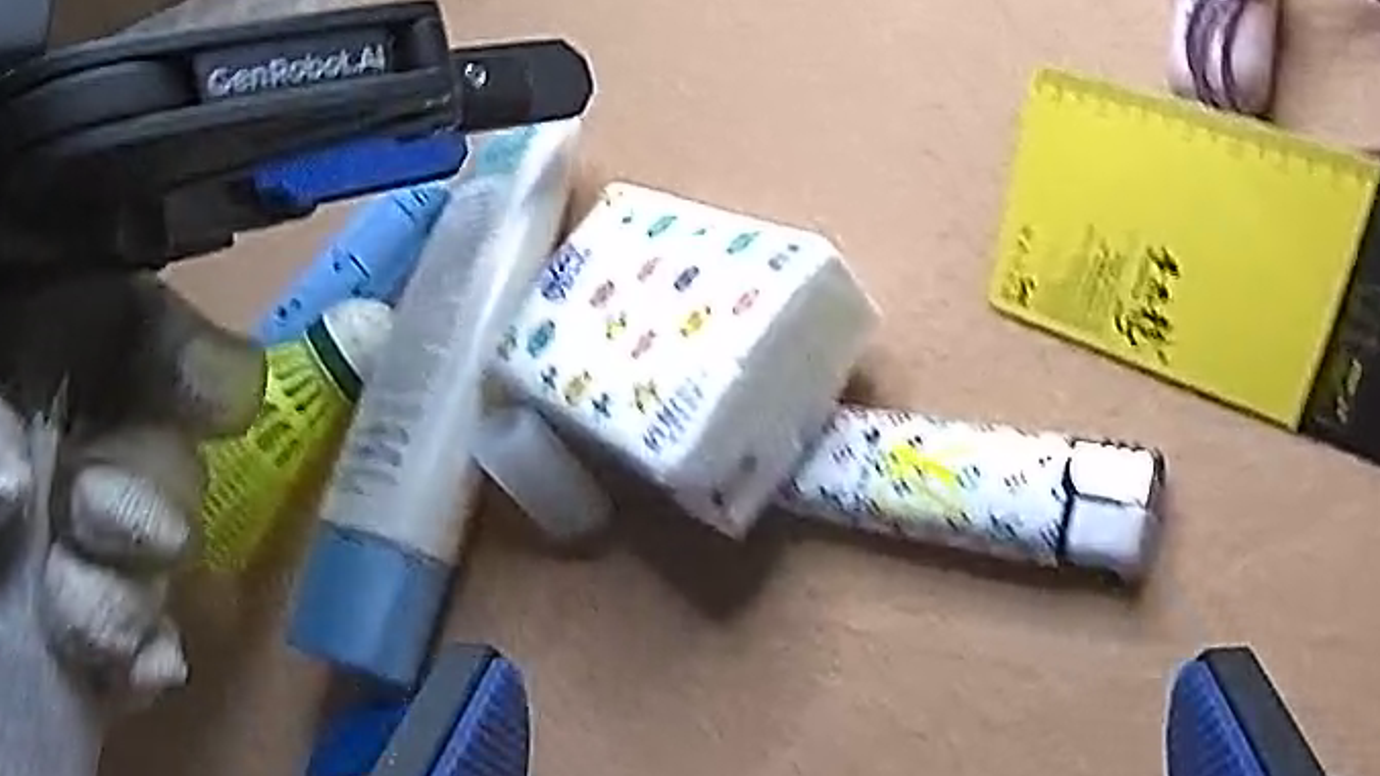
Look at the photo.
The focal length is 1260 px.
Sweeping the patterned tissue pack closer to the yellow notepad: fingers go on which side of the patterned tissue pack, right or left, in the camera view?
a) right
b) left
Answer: b) left
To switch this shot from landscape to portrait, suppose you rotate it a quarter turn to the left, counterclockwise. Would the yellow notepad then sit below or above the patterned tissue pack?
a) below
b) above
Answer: b) above
